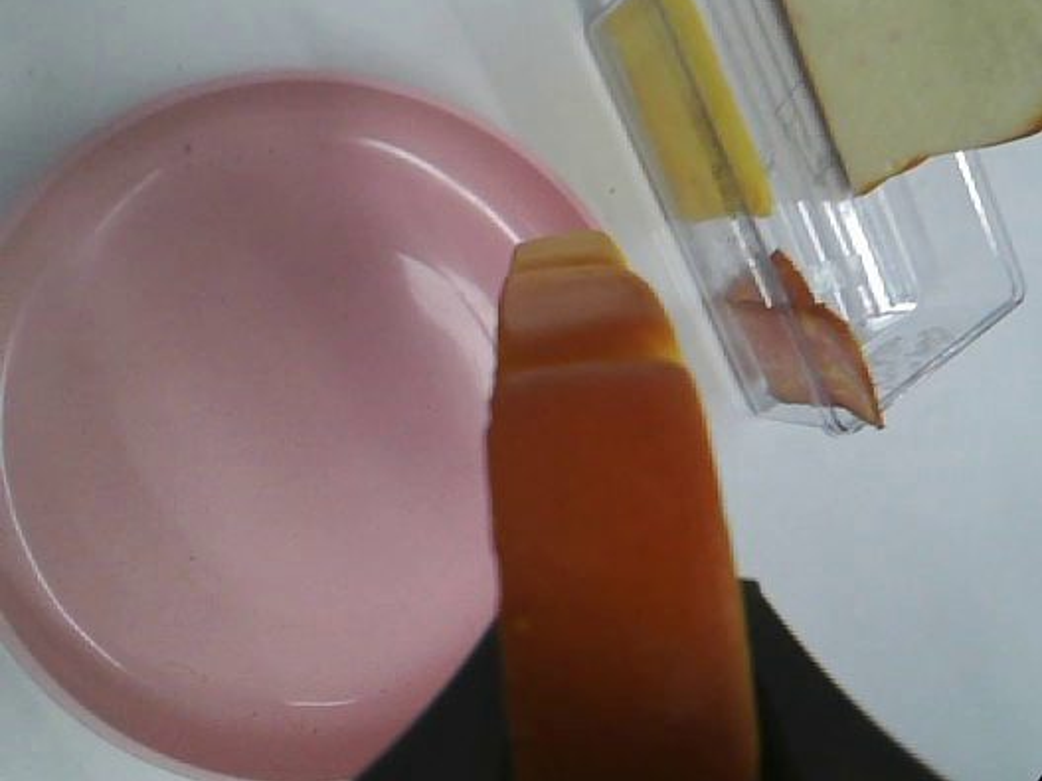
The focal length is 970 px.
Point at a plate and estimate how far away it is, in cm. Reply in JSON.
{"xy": [252, 281], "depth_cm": 29.5}
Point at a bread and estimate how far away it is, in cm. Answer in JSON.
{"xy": [934, 58], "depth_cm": 38.5}
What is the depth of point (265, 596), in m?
0.292
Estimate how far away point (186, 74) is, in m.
0.294
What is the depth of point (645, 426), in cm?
7.9
